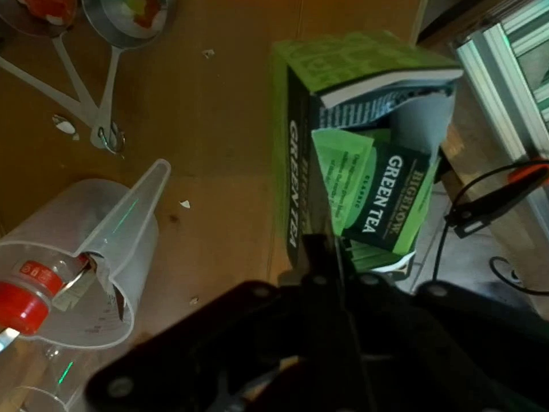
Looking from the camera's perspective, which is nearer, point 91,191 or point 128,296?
point 128,296

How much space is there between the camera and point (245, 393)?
0.113 metres

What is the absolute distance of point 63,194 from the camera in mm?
390

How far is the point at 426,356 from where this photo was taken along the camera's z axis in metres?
0.089

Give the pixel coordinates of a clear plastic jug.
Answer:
(78,224)

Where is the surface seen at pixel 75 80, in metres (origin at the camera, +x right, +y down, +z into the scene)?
(-0.162, -0.102, 0.331)

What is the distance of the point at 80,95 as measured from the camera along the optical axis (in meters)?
0.337

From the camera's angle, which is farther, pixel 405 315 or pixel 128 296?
pixel 128 296

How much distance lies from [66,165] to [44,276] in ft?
0.393

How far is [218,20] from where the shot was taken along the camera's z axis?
1.058 ft

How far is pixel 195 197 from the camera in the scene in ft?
1.386

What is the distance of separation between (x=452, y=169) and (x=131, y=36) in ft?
1.286

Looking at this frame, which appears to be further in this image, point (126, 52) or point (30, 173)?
point (30, 173)

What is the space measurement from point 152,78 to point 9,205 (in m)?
0.241

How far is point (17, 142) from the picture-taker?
1.316 feet

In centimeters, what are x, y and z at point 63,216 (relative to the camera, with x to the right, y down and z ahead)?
(-18.3, 0.9, 35.4)

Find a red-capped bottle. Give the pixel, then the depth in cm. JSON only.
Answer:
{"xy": [15, 305], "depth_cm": 32.7}

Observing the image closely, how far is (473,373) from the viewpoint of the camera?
3.22 inches

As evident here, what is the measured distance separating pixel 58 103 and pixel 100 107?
64 millimetres
